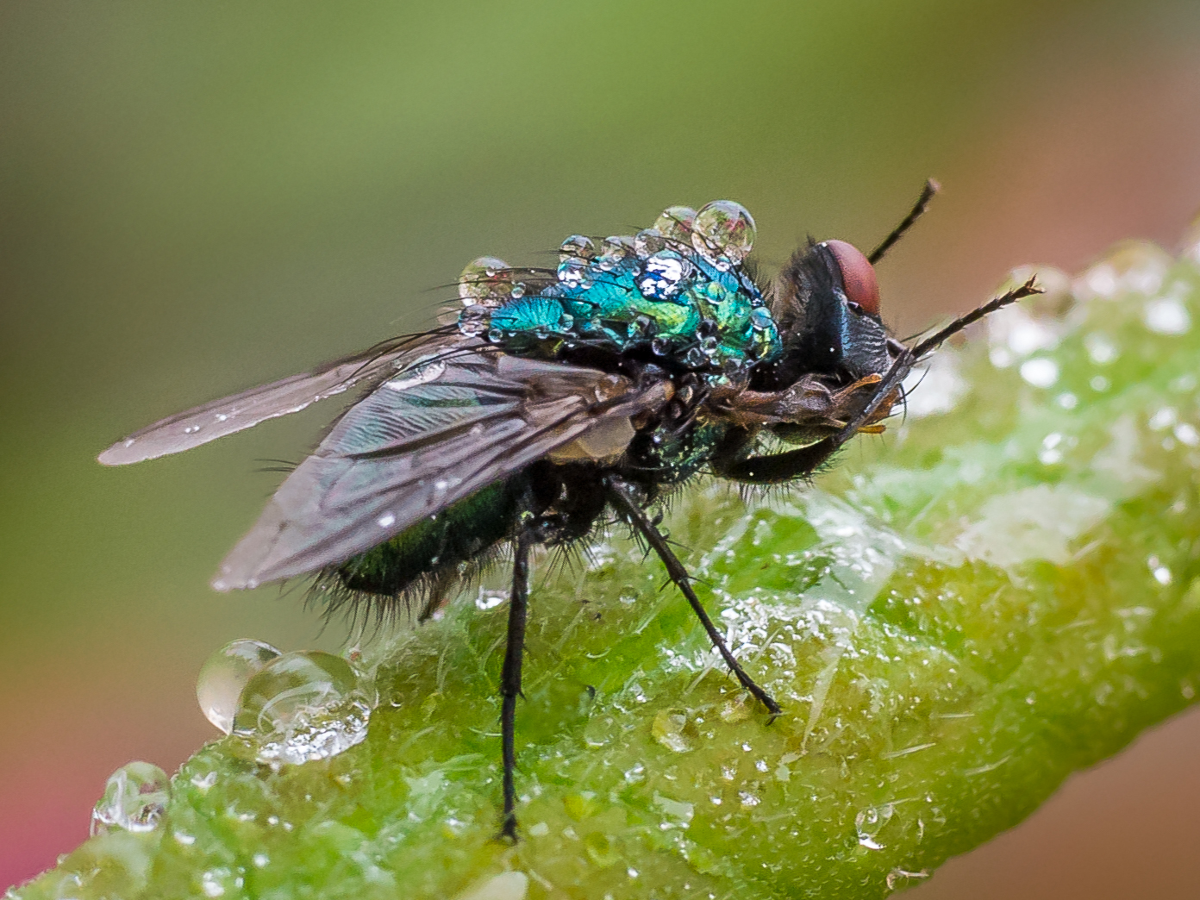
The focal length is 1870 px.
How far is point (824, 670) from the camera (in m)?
0.022
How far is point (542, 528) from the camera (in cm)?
2.6
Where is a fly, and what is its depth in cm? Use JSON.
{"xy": [568, 419], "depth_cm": 2.5}
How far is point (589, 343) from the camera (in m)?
0.026
